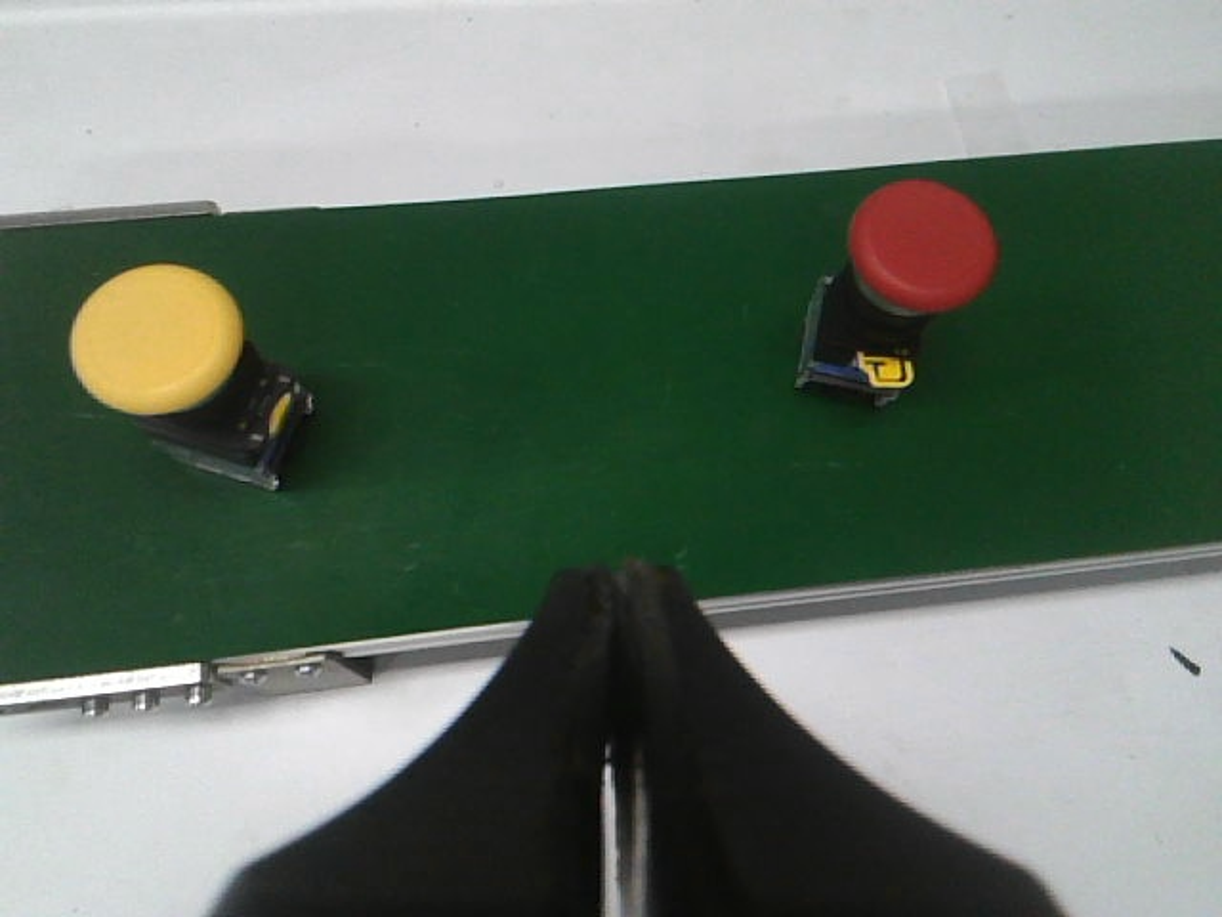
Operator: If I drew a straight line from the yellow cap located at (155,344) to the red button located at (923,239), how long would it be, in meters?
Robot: 0.191m.
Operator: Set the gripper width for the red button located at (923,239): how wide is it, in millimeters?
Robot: 38mm.
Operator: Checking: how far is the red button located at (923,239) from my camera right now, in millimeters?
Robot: 241mm.
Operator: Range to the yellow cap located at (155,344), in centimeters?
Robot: 22.5cm.
